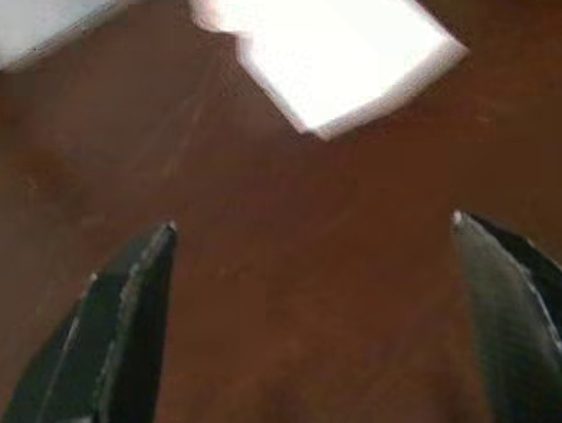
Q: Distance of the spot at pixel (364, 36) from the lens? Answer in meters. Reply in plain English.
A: The camera is 0.322 metres from the spot at pixel (364, 36).
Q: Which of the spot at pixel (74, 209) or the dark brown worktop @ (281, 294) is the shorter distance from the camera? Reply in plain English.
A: The dark brown worktop @ (281, 294) is nearer.
